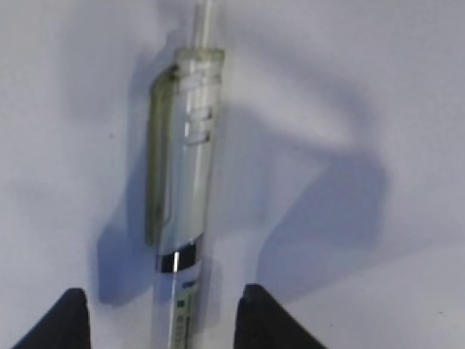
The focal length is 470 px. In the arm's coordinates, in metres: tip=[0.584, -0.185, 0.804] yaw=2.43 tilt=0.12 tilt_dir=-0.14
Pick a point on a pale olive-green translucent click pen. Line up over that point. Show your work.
Pale olive-green translucent click pen: pixel (181, 230)
Where the gripper would land: (159, 300)
Error right in the picture ≈ 0.005 m
Error up in the picture ≈ 0.020 m
Picture right, in the arm's axes = (cos(yaw), sin(yaw)) = (cos(2.43), sin(2.43)) = (-0.757, 0.653)
Picture up, in the arm's axes = (-sin(yaw), cos(yaw)) = (-0.653, -0.757)
Move = error right × picture right + error up × picture up = 0.005 × (-0.757, 0.653) + 0.020 × (-0.653, -0.757) = (-0.017, -0.012) m
Target = tip + move = (0.584, -0.185) + (-0.017, -0.012) = (0.567, -0.197) m
Distance to move = √((-0.017)² + (-0.012)²) = 0.021 m
Lined up to begin with (within 0.02 m)? 0.021 ≥ 0.02, so no
